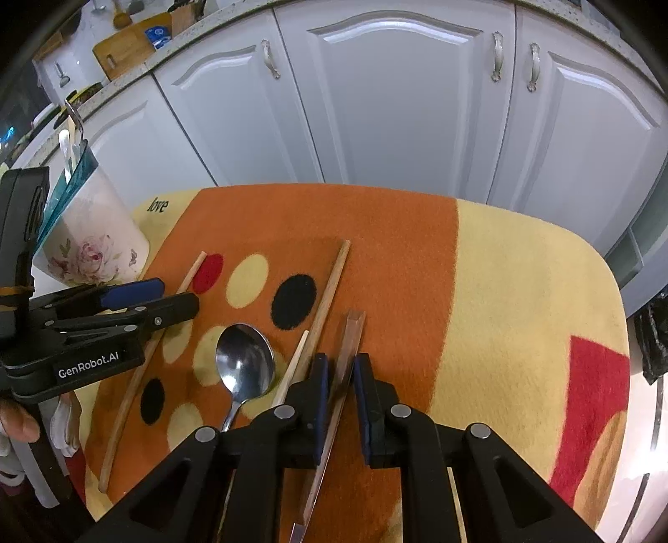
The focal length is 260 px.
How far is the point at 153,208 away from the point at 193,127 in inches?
22.06

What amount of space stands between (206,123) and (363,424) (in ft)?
2.75

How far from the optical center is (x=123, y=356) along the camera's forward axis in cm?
8.7

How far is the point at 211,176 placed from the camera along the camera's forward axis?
0.80 m

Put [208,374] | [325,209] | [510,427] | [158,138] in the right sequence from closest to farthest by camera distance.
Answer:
[510,427]
[208,374]
[325,209]
[158,138]

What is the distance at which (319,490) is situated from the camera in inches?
3.96

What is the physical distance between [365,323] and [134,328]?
119mm

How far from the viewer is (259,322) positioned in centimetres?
15.2

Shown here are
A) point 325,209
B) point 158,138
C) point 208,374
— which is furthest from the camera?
point 158,138

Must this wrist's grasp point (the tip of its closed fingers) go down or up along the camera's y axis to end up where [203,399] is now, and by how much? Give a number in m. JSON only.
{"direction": "down", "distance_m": 0.027}

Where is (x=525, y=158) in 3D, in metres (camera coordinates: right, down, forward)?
(0.402, -0.295, 0.376)

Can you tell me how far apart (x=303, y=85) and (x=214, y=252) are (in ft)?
1.58

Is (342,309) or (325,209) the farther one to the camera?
(325,209)

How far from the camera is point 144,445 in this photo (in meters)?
0.12

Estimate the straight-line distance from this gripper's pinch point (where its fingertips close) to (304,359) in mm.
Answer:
18

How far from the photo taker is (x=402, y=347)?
12.8 cm

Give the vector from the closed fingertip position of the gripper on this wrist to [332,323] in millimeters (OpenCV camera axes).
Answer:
(-3, -22, 13)

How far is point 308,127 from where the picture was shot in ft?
1.73

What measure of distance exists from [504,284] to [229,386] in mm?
168

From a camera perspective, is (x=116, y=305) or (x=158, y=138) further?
(x=158, y=138)

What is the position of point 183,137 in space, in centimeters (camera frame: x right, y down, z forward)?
(-50.1, -52.2, 61.5)

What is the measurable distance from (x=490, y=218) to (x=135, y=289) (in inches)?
10.79

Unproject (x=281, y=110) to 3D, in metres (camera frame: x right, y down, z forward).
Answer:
(-0.132, -0.450, 0.492)

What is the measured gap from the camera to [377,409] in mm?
80

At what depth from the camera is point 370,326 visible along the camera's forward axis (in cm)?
13.7

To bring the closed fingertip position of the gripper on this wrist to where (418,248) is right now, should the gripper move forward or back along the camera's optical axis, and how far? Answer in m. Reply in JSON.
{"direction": "forward", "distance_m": 0.025}
